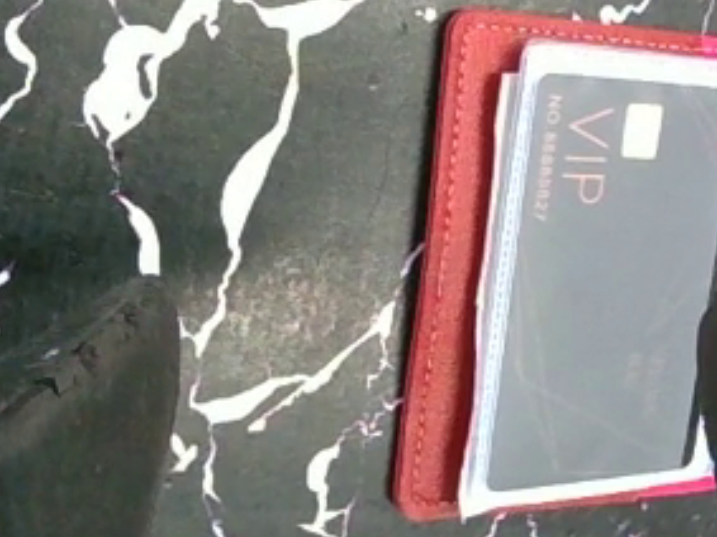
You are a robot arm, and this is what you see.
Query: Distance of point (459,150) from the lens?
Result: It's roughly 20.9 cm from the lens.
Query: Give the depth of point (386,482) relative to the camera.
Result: 22.9 cm from the camera.
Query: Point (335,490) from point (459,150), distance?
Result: ~7.3 cm
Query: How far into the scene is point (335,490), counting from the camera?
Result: Depth: 22.5 cm.
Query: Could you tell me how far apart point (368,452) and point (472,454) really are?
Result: Approximately 2.1 cm.
